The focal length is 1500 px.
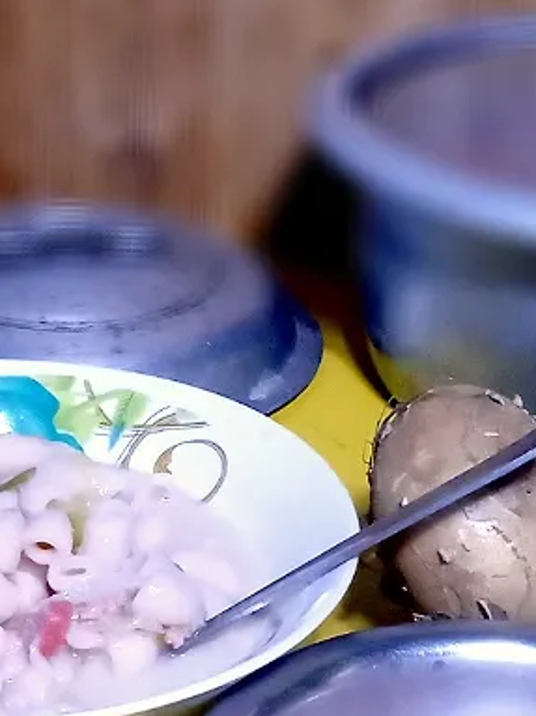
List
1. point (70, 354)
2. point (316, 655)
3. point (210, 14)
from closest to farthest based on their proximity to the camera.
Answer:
1. point (316, 655)
2. point (70, 354)
3. point (210, 14)

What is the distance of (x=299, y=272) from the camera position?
998 mm

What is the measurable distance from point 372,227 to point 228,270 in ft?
0.39

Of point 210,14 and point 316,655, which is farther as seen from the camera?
point 210,14

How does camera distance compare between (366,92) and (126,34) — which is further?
(126,34)

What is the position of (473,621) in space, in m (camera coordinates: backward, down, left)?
(-0.54, 0.09, -0.07)

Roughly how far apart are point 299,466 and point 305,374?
0.72ft

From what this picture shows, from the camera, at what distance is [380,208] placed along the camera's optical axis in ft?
2.39

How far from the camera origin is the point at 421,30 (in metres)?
0.87

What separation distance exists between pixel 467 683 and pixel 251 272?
0.37 m

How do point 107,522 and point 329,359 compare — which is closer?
point 107,522

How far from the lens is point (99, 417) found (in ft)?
2.17

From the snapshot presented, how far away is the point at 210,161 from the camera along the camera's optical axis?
1.05 meters

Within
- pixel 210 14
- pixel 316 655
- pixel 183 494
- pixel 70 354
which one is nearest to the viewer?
pixel 316 655

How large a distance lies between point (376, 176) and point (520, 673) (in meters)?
0.25

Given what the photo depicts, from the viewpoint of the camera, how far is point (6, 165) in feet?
3.50

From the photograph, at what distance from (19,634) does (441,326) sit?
28 centimetres

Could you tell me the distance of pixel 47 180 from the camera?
107 cm

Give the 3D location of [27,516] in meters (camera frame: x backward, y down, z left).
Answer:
(-0.57, 0.06, 0.09)

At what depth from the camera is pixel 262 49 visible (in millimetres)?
1031

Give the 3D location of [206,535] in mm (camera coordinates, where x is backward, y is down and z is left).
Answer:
(-601, 71, 25)

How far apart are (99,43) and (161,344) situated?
34 cm

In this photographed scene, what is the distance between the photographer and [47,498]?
0.58 m
